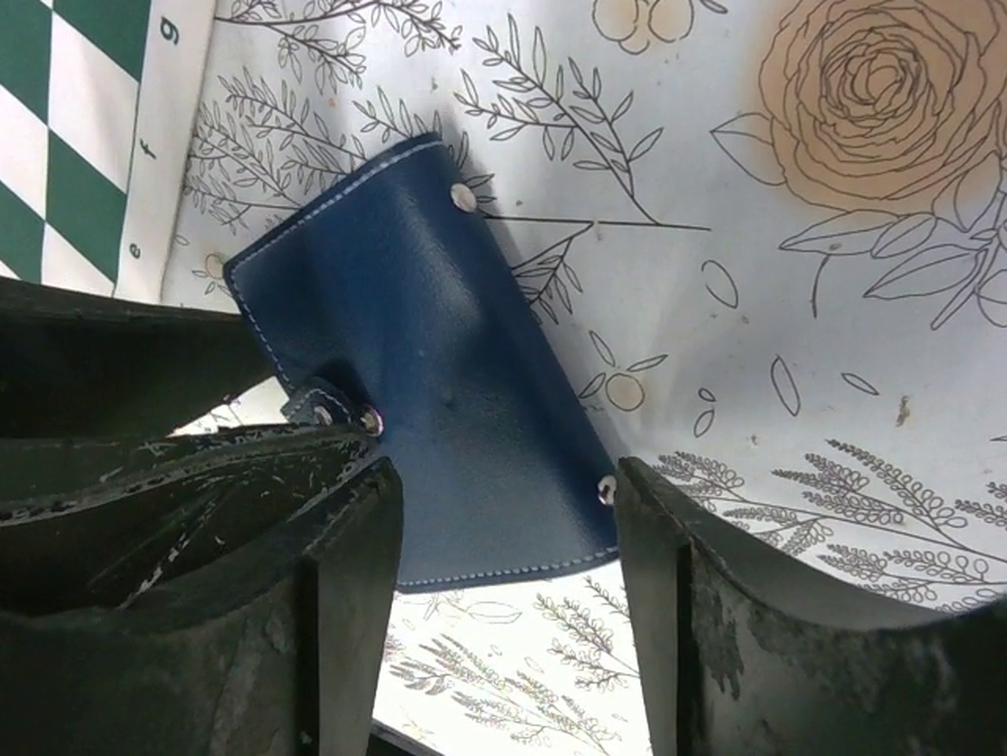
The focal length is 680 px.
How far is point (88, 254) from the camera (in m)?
0.232
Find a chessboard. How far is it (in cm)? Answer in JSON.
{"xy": [16, 101], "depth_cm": 21.8}
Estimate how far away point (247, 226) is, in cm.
19.2
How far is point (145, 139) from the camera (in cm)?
19.6
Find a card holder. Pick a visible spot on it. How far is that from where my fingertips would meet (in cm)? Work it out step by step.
Where the fingertips would meet: at (507, 469), depth: about 14.9 cm
Card holder: at (395, 329), depth: about 15.9 cm
Forward = object depth - fingertip depth = 15.9 - 14.9 = 1.0 cm
Right of the fingertips: about -2.6 cm
Down from the fingertips: about -3.1 cm
Total distance = sqrt(forward^2 + right^2 + down^2) = sqrt(1.0^2 + (-2.6)^2 + (-3.1)^2) = 4.2 cm
